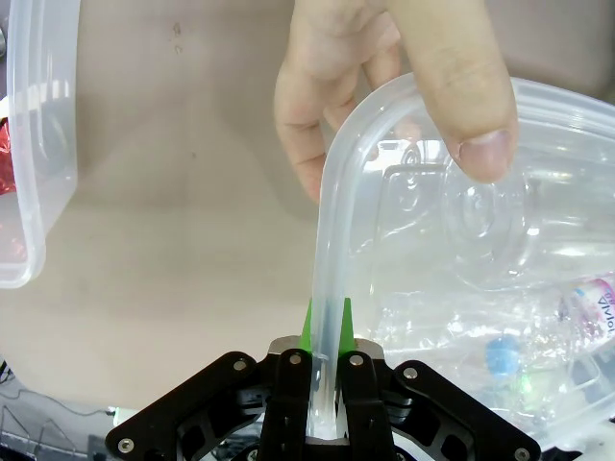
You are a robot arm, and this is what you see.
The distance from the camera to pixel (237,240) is 28.0 cm.
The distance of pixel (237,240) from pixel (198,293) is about 6.8 cm.
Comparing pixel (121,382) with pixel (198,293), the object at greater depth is pixel (121,382).
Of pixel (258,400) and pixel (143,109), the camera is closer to pixel (258,400).
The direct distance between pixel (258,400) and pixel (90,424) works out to 264.0 cm.
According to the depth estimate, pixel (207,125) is 23.1 cm from the camera.
